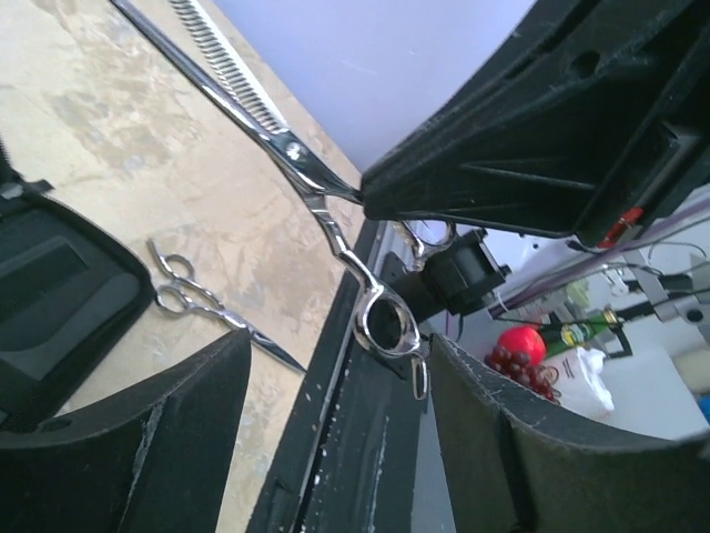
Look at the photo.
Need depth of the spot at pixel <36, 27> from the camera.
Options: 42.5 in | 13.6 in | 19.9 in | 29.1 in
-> 13.6 in
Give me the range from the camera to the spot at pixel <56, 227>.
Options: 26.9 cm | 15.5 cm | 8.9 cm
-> 26.9 cm
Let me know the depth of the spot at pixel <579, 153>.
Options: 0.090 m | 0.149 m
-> 0.149 m
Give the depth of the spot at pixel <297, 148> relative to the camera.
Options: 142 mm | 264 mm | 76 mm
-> 142 mm
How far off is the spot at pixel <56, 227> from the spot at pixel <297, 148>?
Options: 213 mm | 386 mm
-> 213 mm
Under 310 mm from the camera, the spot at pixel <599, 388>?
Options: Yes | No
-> No
